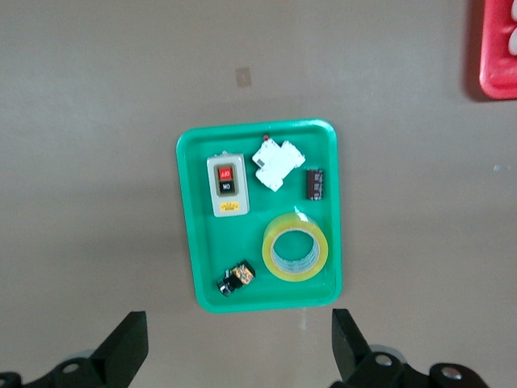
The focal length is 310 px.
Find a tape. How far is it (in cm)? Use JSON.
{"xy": [300, 270], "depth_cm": 54.1}
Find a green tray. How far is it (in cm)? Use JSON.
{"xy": [223, 242], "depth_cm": 57.4}
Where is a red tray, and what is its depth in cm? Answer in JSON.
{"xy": [498, 72], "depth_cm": 50.6}
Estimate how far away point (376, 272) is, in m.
0.587
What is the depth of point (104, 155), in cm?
54.4
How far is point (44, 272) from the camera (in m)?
0.591
